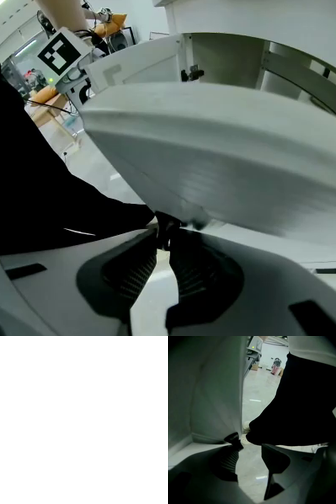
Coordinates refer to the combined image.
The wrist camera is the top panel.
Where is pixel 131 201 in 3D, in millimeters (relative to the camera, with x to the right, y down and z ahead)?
(-224, 205, 756)

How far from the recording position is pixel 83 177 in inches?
35.96

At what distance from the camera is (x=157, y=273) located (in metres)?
0.520

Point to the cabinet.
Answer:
(229, 60)

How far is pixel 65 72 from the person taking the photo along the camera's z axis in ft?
0.518

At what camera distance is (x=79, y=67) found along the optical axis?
0.156m

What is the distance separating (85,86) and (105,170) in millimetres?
807

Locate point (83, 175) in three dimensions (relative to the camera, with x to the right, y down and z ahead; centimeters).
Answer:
(-69.8, 6.5, 92.2)

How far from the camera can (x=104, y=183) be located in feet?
2.809

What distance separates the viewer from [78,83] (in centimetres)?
18.7

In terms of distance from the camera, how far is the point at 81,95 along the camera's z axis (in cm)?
20.7

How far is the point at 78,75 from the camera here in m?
0.174
